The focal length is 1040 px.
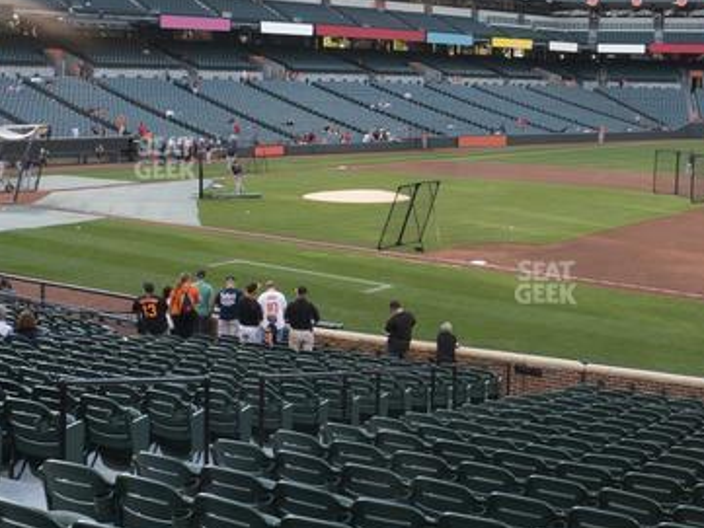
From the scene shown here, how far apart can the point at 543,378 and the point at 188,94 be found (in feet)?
187

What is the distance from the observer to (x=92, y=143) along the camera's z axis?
58646 mm

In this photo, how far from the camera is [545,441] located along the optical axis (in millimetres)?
11848

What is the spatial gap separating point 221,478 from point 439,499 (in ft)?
5.79

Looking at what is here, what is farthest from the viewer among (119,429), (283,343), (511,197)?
(511,197)

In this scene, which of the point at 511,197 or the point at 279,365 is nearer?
the point at 279,365

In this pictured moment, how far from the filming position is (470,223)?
39705 mm

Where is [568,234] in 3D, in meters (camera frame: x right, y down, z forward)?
(7.80, -1.06, 37.49)

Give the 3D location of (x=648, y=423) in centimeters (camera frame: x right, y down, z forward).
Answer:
(395, 212, 1401)

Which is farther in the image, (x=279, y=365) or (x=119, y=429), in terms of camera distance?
(x=279, y=365)

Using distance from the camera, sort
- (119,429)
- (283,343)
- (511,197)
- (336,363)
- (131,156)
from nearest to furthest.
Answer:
(119,429) < (336,363) < (283,343) < (511,197) < (131,156)

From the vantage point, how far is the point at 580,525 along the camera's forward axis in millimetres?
7854

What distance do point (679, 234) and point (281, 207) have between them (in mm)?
15572

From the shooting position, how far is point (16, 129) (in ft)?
155

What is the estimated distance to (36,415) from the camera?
983 centimetres

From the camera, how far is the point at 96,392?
1140 centimetres

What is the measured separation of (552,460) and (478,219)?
30.9 metres

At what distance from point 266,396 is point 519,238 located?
24.3 metres

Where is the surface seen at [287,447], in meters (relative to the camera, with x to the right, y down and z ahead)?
(-0.63, 1.78, 10.33)

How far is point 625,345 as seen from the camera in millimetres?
23070

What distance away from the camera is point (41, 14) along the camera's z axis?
228ft

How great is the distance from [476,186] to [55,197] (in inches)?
799
